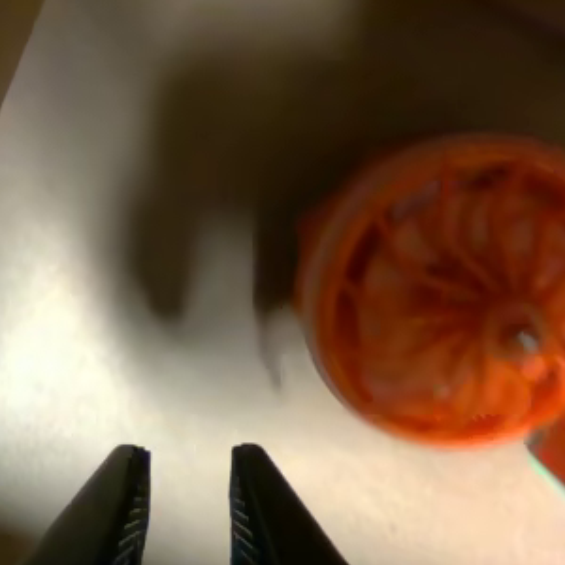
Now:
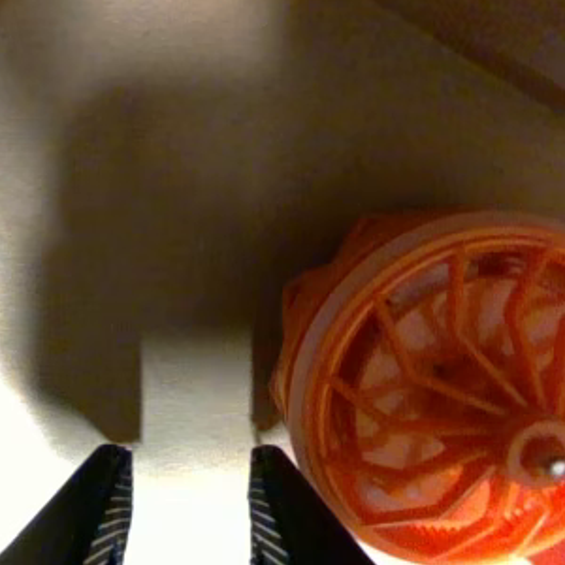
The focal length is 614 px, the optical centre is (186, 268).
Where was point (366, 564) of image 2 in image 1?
on the gripper
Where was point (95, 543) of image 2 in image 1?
on the gripper
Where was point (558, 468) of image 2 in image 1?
moved
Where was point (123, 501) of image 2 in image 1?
on the gripper
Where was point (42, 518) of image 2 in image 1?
on the gripper
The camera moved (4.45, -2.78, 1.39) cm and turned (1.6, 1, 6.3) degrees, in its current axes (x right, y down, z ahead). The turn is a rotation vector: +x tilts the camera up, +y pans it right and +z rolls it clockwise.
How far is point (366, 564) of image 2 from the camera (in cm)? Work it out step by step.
Same point in image 1: it moves with the camera, so can't triangulate
Depth ≈ 6.0 cm
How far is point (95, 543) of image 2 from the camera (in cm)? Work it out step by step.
Same point in image 1: it moves with the camera, so can't triangulate
Depth ≈ 7.1 cm
